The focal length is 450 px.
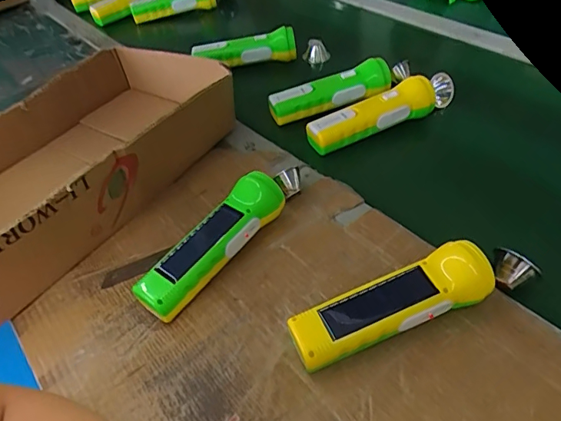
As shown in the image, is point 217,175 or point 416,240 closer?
point 416,240

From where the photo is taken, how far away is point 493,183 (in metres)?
0.910

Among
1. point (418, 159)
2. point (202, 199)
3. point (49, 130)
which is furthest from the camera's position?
point (418, 159)

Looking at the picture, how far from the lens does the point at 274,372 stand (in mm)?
352

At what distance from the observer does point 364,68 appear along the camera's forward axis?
0.600 metres

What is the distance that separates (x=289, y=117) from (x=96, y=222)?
11.08 inches

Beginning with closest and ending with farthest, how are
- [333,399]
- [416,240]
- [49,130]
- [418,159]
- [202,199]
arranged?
1. [333,399]
2. [416,240]
3. [202,199]
4. [49,130]
5. [418,159]

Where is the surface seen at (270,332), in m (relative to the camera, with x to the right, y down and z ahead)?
(-0.008, 0.103, 0.377)

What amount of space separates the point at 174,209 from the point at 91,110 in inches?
10.30

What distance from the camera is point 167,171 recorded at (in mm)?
509

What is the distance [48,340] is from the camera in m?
0.388

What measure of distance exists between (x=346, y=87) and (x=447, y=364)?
0.383m

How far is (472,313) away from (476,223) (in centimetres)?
62.1

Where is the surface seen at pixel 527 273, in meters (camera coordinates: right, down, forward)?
(0.211, 0.053, 0.381)

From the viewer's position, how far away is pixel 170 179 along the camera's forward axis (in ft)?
1.716

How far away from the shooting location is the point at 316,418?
32.7 cm

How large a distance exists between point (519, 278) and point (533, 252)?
25.39 inches

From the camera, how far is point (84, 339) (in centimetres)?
38.2

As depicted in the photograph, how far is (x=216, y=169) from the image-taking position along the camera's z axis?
52.8 centimetres

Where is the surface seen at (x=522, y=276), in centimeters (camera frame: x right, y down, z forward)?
(20.7, 5.7, 38.1)

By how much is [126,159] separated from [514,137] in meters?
0.749

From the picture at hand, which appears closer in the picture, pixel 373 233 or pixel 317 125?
pixel 373 233

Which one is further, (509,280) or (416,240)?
(416,240)
